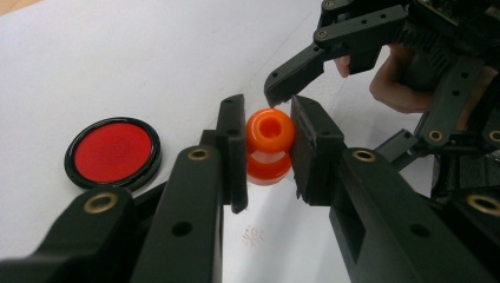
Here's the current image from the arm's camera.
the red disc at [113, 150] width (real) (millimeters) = 54
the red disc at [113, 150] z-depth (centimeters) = 20
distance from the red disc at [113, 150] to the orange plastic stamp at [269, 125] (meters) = 0.14
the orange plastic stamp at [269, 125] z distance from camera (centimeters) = 11
